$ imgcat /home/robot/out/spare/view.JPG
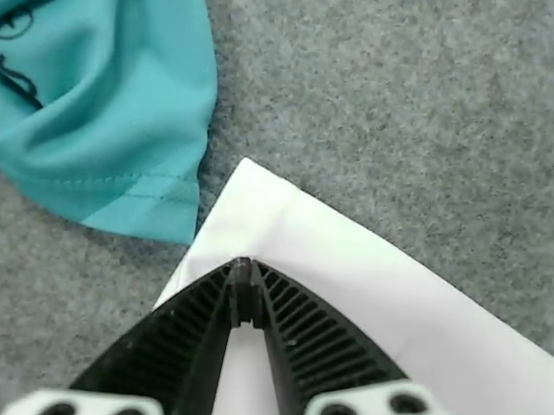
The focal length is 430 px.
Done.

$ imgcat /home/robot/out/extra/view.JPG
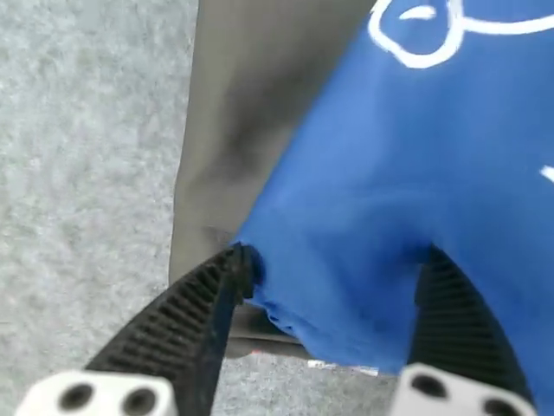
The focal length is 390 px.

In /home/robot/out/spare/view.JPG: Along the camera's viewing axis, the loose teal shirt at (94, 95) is 11 cm out.
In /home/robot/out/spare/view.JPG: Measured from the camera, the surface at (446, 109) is 14 cm away.
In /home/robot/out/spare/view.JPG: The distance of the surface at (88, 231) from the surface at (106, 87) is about 4 cm.
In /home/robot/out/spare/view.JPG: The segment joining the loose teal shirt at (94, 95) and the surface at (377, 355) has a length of 9 cm.
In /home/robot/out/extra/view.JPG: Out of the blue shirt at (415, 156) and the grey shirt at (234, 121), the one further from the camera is the grey shirt.
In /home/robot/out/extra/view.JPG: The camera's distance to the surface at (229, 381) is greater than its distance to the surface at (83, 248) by 3 cm.
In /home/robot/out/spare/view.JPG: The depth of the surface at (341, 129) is 14 cm.
